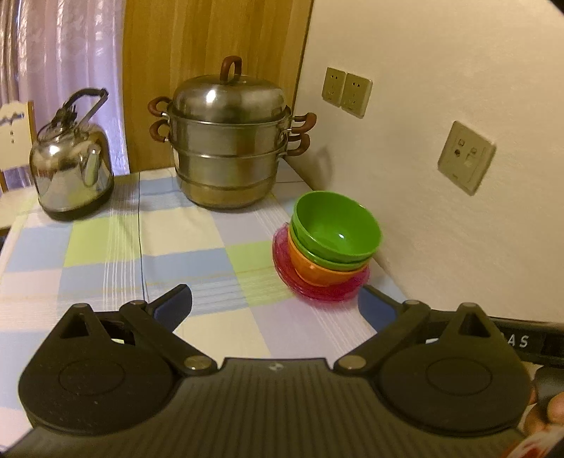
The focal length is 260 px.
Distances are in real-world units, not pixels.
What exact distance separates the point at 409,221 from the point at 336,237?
15.3 centimetres

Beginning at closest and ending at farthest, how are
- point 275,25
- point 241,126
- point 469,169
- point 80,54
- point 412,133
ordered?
point 469,169
point 412,133
point 241,126
point 275,25
point 80,54

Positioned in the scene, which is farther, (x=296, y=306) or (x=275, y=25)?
(x=275, y=25)

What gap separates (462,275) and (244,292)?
38.6 centimetres

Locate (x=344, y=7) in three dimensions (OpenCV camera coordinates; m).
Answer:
(0.176, -0.546, 0.480)

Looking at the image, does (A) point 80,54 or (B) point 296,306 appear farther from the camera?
(A) point 80,54

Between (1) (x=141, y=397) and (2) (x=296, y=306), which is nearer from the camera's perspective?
(1) (x=141, y=397)

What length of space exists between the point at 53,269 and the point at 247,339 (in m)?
0.422

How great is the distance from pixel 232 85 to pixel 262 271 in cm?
37.9

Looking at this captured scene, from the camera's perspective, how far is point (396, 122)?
45.3 cm

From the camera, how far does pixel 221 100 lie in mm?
471

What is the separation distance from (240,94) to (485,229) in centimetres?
50.8

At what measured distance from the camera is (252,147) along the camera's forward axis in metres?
0.528

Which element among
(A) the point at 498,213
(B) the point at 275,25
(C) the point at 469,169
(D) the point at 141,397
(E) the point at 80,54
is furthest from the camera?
(E) the point at 80,54

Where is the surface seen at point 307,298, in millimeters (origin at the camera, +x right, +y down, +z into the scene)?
(57, 134, 457)

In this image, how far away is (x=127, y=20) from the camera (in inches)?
17.14

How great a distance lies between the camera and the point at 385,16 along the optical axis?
389 mm

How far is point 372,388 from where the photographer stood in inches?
1.98

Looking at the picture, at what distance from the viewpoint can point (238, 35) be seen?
583 millimetres

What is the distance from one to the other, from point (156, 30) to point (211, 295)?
652 mm

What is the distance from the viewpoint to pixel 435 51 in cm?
32.0

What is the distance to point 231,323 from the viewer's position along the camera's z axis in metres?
0.397

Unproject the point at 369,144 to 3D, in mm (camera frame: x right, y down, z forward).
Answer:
(207, -172, 534)
